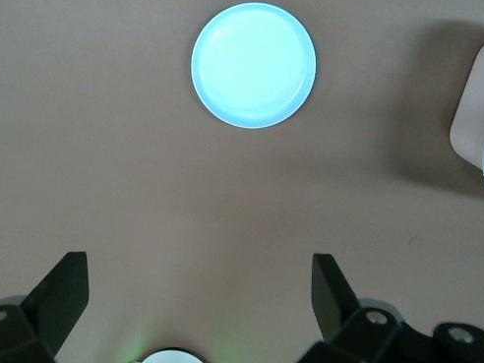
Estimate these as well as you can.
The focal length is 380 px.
1. tcp to the blue plate at pixel <254, 63> along the approach axis, how far
A rough figure will do. Tell me briefly.
0.43 m forward.
2. does the gripper need to shift right to line up with the blue plate at pixel <254, 63>
Write 1 for yes and 0 for no.
1
3. In the wrist camera's image, what's the vertical gap between the blue plate at pixel <254, 63> and the gripper's pointing direction? A rough figure will do. Tell me briefly.
Move 0.13 m up.
